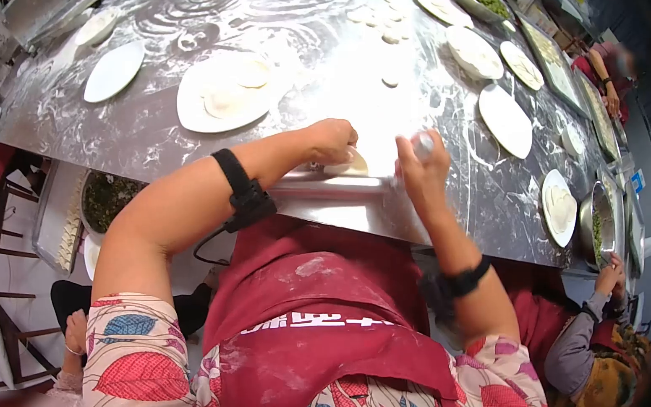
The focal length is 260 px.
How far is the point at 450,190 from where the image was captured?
43.4 cm

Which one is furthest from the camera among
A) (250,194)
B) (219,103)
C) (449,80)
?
(449,80)

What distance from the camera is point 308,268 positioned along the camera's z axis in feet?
1.257

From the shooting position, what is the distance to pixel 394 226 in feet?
1.361

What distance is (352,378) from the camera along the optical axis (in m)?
0.199

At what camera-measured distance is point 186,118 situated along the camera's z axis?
0.385 metres

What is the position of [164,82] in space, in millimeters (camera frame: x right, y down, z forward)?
(-321, -250, 405)

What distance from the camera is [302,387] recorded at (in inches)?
6.83

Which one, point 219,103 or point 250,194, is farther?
point 219,103

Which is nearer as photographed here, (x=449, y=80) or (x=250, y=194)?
(x=250, y=194)

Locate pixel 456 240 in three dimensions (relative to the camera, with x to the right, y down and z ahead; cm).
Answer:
(17.6, 4.9, 31.0)

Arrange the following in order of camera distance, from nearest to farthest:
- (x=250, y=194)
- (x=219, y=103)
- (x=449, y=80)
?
(x=250, y=194), (x=219, y=103), (x=449, y=80)

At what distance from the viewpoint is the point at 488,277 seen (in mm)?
301

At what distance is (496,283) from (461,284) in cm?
5.9

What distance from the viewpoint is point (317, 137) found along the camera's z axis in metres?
0.301

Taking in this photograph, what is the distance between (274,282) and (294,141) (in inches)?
8.54

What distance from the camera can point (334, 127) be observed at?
32.6 cm

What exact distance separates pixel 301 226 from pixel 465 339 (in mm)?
329

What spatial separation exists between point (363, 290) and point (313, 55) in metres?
0.446

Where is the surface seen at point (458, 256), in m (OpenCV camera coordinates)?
(0.181, 0.071, 0.308)

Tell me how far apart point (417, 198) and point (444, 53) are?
1.524ft

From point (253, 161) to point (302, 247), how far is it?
23.2 centimetres
